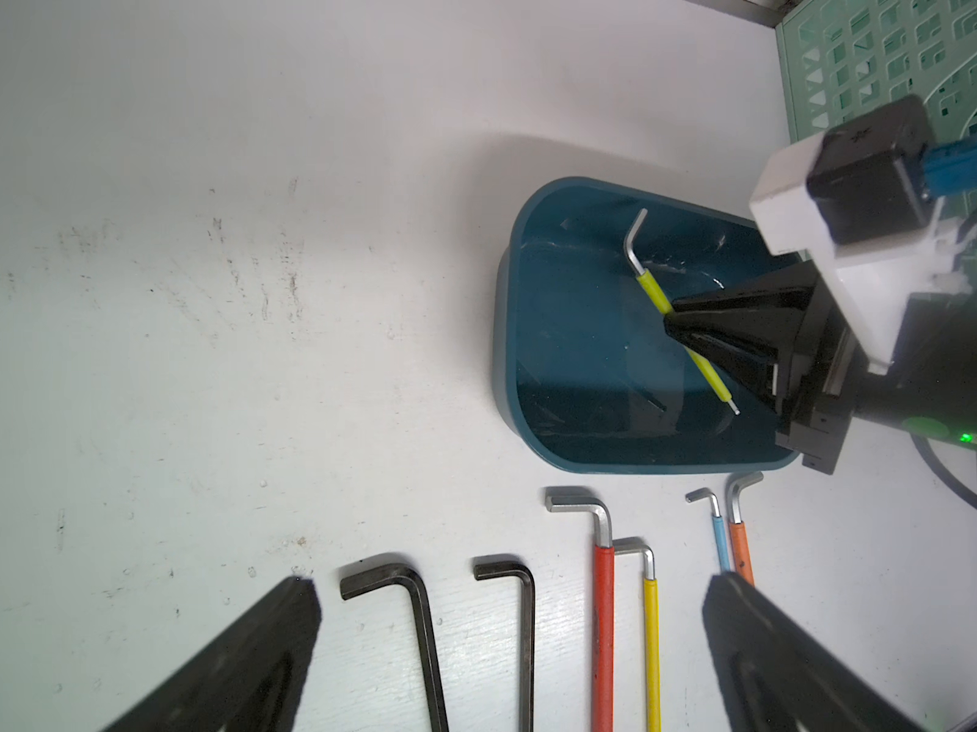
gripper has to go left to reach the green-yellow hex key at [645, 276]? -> No
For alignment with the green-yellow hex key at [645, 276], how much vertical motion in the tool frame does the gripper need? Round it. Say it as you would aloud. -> One centimetre up
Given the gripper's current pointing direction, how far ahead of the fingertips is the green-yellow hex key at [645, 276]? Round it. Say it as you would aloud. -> Twenty-one centimetres
